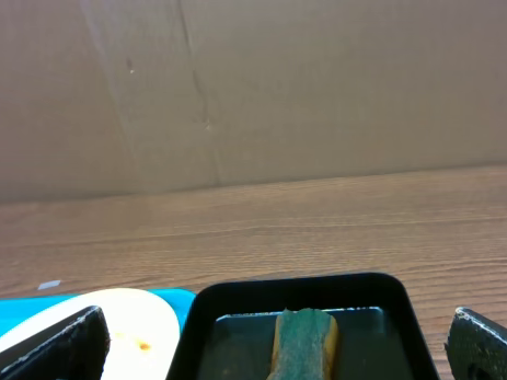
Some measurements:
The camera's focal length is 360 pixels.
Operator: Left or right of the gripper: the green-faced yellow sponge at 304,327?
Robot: In this image, the green-faced yellow sponge at 304,327 sits on the gripper's right.
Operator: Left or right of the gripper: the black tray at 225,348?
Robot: In this image, the black tray at 225,348 sits on the gripper's left.
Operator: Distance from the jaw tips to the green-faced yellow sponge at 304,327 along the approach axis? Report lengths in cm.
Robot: Projected onto the approach axis, the distance from the fingertips to the green-faced yellow sponge at 304,327 comes to 14.7 cm.
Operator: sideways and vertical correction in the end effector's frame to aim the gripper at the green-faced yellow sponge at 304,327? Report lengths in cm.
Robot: Aligning the claw with the green-faced yellow sponge at 304,327 in the gripper's frame takes 2.3 cm right and 14.7 cm down.
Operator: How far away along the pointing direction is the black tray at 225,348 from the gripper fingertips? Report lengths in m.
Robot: Moving straight along its axis, the tool tip reaches the level of the black tray at 225,348 after 0.159 m.
